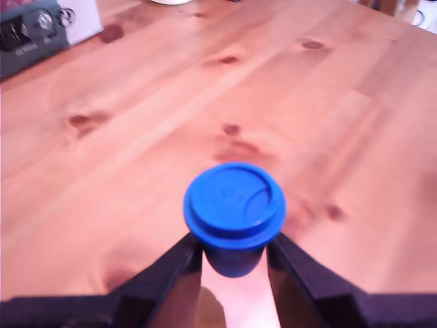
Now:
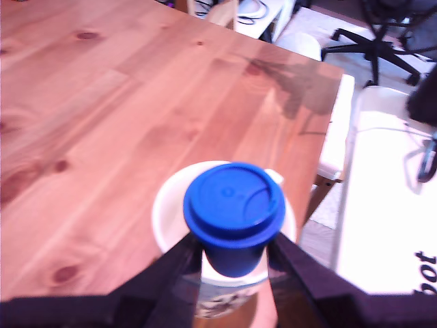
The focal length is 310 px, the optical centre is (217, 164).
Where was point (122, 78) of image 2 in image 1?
[367, 102]
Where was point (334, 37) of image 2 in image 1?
out of view
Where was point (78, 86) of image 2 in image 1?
[322, 108]
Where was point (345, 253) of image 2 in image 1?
out of view
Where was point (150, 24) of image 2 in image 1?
[375, 35]
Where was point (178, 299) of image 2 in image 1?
on the gripper
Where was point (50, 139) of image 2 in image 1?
[312, 174]
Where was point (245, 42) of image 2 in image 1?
out of view
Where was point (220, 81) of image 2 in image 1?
out of view
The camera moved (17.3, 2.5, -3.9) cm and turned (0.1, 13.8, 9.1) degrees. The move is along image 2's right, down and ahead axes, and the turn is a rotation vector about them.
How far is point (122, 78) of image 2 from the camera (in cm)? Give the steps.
In image 1: (367, 102)
Lens distortion: small
With the camera's turn undone = (367, 102) rotated by (-0.1, -13.8, -9.1) degrees = (273, 92)
Shift in x = 273 - 122 = 151 px
Pixels from centre = 273 - 217 = 56 px
Depth = (focal length * move right - pixels from centre * move ahead) / shift = (310 * 17.3 - 56 * (-3.9)) / 151 = (5363 - (-218.4)) / 151 = 5581.4 / 151 = 37.0 cm
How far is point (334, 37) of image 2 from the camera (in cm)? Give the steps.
In image 1: out of view, so can't triangulate
Depth ≈ 224.1 cm
